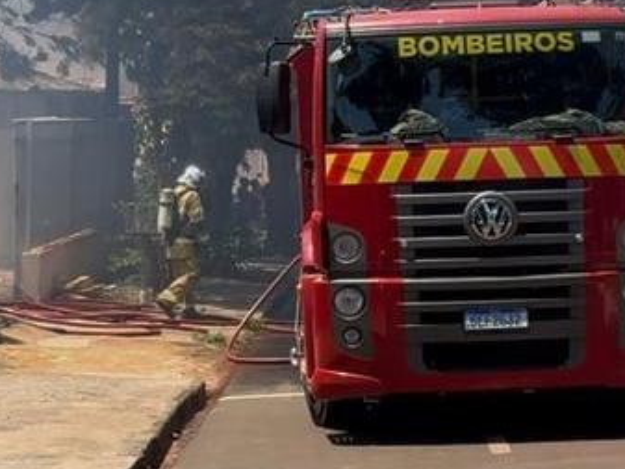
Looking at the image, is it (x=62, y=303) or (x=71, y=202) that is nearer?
(x=62, y=303)

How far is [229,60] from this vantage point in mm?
31139

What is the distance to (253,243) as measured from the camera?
117ft

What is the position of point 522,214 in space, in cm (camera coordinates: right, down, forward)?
(134, -13, 1259)

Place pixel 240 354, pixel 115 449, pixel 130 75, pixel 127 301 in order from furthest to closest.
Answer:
1. pixel 130 75
2. pixel 127 301
3. pixel 240 354
4. pixel 115 449

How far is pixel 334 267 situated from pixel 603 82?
2148mm

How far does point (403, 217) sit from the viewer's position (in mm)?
12639

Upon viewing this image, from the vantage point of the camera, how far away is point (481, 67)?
12.9m

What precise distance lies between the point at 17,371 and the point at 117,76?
20.7 m

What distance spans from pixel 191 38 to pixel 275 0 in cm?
145

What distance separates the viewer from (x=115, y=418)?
13.9 meters

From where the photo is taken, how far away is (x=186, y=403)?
1526 cm

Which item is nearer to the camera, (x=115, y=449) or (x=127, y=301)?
(x=115, y=449)

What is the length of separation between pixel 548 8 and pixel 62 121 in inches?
638

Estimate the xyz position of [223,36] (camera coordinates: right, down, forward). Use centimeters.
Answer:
(-140, -312, 3103)

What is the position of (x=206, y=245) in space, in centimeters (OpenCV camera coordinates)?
(-167, 18, 3114)

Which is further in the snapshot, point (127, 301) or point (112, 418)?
point (127, 301)

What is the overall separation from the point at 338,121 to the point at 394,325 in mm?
1383

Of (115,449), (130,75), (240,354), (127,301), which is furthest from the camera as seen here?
(130,75)

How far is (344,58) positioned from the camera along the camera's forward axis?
42.4 ft

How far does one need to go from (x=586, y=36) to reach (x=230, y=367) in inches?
286

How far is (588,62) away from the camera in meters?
12.9

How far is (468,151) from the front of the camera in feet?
41.6
